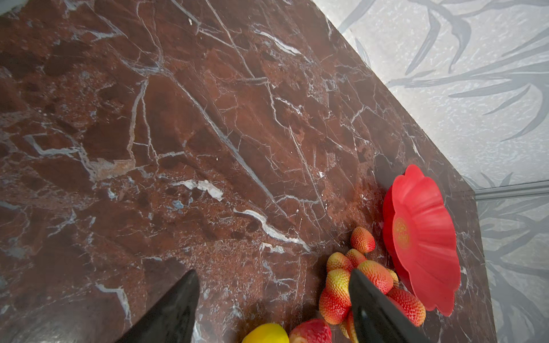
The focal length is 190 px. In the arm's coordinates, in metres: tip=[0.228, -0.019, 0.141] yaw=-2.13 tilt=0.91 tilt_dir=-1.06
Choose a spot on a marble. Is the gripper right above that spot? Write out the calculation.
Marble: at (206, 138)
Going straight down, the gripper lands at: (203, 257)
Offset right in the image ≈ -0.009 m
Offset up in the image ≈ 0.126 m
Image right, in the arm's axes = (cos(yaw), sin(yaw)) = (cos(-2.13), sin(-2.13)) = (-0.531, -0.848)
Image up, in the arm's axes = (-sin(yaw), cos(yaw)) = (0.848, -0.531)
Move = offset right × image right + offset up × image up = -0.009 × (-0.531, -0.848) + 0.126 × (0.848, -0.531) = (0.112, -0.059) m
Goal = tip + move = (0.228, -0.019) + (0.112, -0.059) = (0.340, -0.078) m
Length of the move = √(0.112² + (-0.059)²) = 0.127 m
Lined up (within 0.02 m)? 0.127 ≥ 0.02, so no
